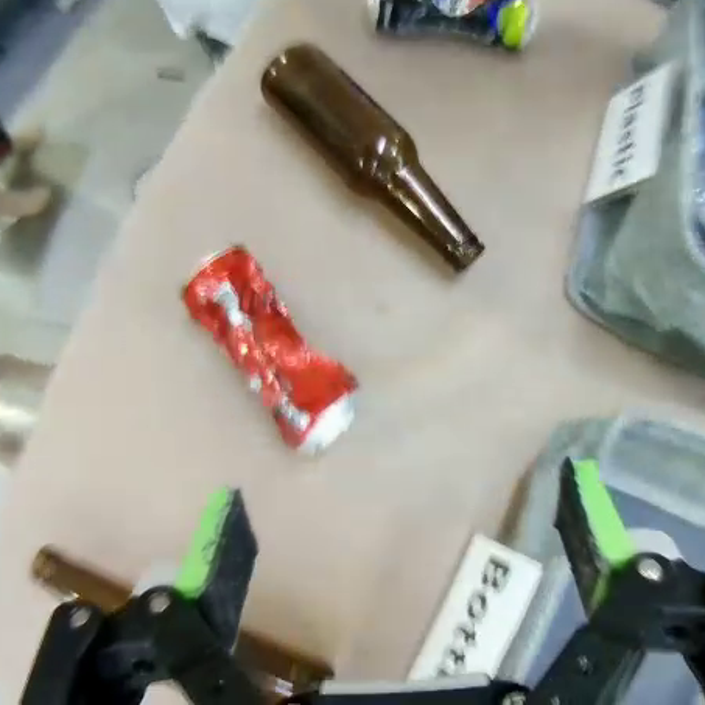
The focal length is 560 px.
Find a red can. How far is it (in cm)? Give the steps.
Pixel: (268, 349)
Edges: (206, 258), (338, 433)
Apparent span = sqrt((338 - 206)**2 + (433 - 258)**2) = 219 px
Physical span ~ 12.8 cm
Distance from the camera = focal length * physical span / apparent span = 560 * 12.8 / 219 = 32.7 cm
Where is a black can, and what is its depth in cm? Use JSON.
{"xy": [452, 5], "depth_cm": 38.5}
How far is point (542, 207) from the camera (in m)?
0.390
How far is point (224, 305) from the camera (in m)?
0.316
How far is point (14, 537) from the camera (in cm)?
31.9
